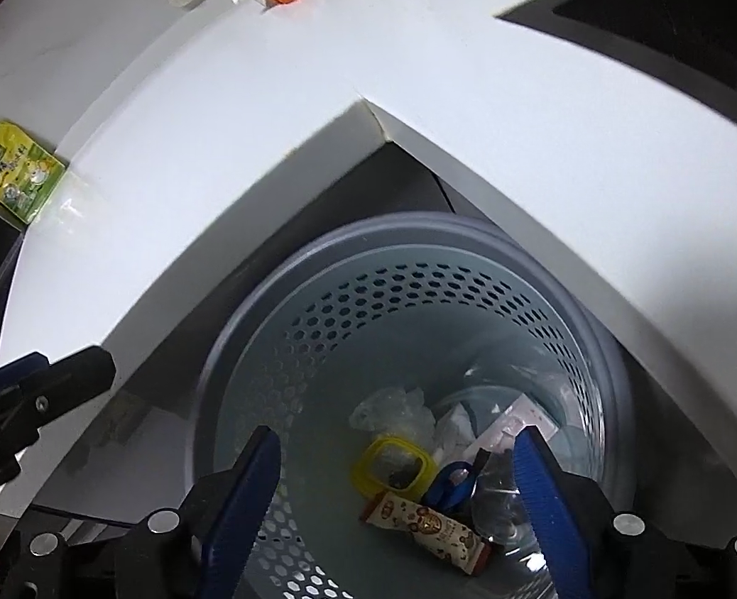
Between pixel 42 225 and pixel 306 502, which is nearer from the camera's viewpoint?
pixel 306 502

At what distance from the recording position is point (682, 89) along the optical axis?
132 millimetres

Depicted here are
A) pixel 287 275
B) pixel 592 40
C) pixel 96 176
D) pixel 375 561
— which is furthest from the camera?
pixel 96 176

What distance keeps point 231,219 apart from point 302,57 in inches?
6.01

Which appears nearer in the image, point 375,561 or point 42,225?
point 375,561

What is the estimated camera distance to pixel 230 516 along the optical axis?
7.9cm

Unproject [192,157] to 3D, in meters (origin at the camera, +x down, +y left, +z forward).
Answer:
(-0.107, 0.132, 0.295)

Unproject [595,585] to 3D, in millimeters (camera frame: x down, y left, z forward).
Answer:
(50, -39, 56)

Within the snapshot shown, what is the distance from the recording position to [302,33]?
1.078 feet

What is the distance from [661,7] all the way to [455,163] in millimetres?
167

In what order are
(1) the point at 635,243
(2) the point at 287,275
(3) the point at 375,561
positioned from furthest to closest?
(3) the point at 375,561, (2) the point at 287,275, (1) the point at 635,243

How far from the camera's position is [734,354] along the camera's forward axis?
0.286 ft

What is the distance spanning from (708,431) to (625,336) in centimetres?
4.4

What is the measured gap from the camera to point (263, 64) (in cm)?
32.9

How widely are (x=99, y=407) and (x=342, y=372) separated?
19.8cm

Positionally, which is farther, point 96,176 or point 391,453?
point 96,176

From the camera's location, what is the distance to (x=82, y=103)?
57.5 cm

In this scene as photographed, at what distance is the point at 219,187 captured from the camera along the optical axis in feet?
0.81

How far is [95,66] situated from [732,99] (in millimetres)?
805

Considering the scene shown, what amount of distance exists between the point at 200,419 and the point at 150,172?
21.4 centimetres

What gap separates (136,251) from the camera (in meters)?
0.27

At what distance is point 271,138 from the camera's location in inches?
9.73

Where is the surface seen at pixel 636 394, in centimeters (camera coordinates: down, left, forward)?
(3.9, -11.4, 15.7)
